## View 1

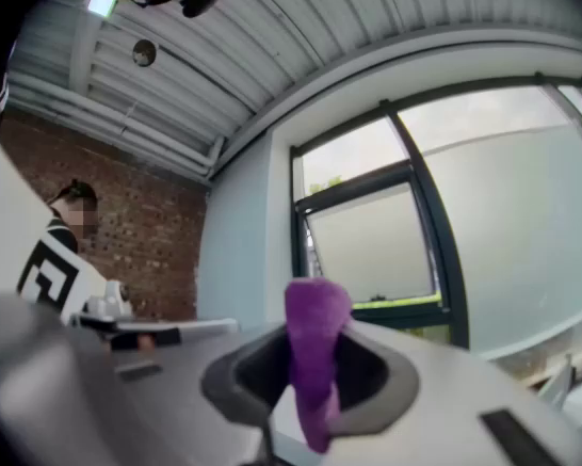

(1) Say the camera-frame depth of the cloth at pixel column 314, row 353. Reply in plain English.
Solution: 7.5 centimetres from the camera.
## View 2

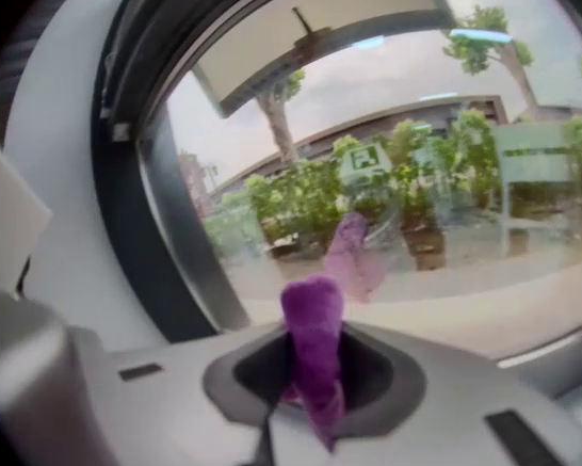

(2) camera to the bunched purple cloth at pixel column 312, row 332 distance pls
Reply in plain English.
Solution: Looks like 8.0 centimetres.
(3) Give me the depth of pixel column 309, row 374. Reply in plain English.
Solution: It's roughly 7.5 centimetres from the lens.
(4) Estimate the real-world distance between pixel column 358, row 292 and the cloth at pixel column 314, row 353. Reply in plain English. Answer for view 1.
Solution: 106.2 centimetres or so.
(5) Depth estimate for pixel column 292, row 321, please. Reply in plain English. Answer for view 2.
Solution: About 8.5 centimetres.
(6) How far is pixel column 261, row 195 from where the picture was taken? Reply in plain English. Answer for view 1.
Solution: Close to 98.7 centimetres.
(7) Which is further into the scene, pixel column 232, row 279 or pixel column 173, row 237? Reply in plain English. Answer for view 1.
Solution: pixel column 173, row 237
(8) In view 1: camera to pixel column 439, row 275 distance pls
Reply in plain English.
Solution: Somewhere near 49.2 centimetres.
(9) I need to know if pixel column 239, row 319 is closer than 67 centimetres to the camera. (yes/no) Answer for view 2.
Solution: yes
